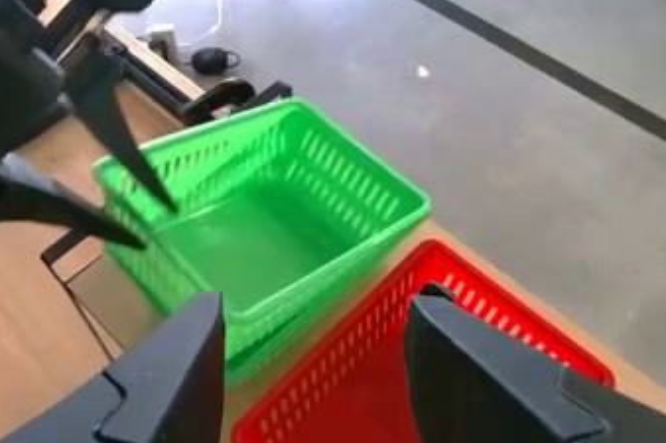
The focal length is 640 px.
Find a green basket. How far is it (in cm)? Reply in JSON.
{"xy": [300, 211], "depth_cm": 48.8}
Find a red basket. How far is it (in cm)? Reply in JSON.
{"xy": [328, 442], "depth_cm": 35.5}
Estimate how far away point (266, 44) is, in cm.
211.1
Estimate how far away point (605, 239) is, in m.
1.642
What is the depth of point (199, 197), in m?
0.459
